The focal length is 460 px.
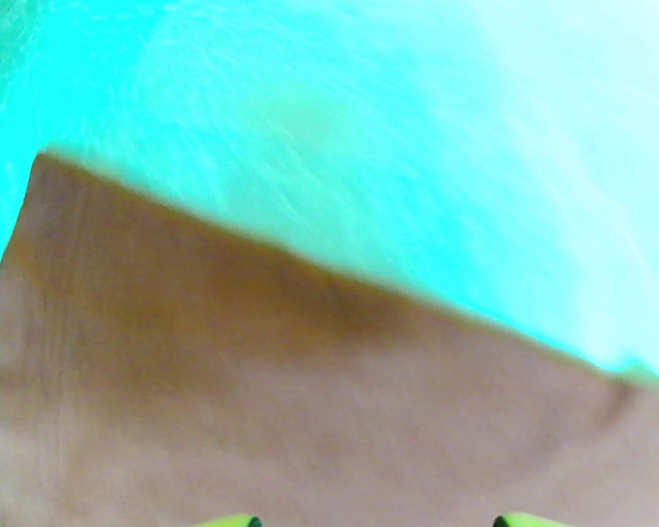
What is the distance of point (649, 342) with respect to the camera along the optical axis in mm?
155

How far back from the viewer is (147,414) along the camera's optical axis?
12.1cm

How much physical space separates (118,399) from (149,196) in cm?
5.9

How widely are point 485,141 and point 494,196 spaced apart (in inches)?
0.72

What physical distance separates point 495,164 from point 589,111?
0.053 meters

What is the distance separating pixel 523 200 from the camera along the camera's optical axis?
0.463 ft

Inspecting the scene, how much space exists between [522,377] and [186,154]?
12.8 centimetres

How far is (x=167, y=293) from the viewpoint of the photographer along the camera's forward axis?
0.122 m

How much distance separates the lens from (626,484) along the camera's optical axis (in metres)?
0.156

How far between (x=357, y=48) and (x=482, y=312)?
92mm

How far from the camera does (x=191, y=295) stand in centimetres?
12.3

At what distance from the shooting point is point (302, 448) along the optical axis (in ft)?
0.423

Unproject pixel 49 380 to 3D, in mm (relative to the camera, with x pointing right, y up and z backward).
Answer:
(-86, -33, -114)

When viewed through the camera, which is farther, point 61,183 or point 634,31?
point 634,31

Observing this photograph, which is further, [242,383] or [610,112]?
[610,112]

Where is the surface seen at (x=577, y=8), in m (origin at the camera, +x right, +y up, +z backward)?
(0.101, 0.111, -0.147)

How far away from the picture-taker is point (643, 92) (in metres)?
0.154

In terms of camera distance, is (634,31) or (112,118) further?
(634,31)

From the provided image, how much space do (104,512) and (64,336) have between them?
5.8cm

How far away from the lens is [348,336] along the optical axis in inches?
5.17

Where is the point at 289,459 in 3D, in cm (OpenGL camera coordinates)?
(-1.3, -5.8, -12.8)
